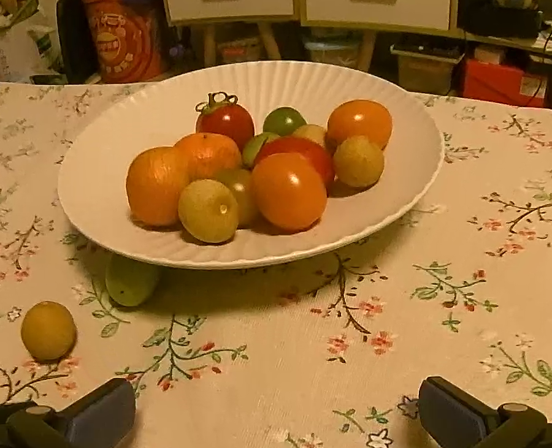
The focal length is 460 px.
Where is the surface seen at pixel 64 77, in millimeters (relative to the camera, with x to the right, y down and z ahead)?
(-731, -529, 1420)

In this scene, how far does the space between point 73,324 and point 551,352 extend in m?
0.21

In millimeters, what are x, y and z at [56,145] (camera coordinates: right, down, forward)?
(-183, -70, 350)

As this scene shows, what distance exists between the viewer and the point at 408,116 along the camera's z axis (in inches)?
10.12

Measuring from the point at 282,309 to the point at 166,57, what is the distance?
4.628ft

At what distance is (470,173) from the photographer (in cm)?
26.7

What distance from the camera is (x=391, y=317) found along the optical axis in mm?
186

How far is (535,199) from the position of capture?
241 mm

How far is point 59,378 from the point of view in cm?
17.9

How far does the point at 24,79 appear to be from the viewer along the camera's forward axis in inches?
52.61

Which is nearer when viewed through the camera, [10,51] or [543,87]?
[543,87]

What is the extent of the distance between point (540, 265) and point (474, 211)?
0.05 metres

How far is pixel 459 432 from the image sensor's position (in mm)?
104

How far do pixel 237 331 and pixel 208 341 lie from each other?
0.041 feet

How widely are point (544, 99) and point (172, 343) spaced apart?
1.20 m

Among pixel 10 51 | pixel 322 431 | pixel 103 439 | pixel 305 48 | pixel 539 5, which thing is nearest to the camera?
pixel 103 439

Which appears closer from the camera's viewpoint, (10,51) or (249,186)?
(249,186)

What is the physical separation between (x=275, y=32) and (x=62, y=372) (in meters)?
1.19

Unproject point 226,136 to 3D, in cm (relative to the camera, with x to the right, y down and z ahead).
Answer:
(-2.7, -4.8, 24.4)

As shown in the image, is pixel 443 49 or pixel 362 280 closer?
pixel 362 280

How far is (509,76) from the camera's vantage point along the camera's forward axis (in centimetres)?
100.7

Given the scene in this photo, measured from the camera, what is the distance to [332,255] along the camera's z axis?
217 mm

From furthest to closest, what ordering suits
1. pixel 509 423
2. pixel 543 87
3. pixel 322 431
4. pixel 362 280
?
1. pixel 543 87
2. pixel 362 280
3. pixel 322 431
4. pixel 509 423
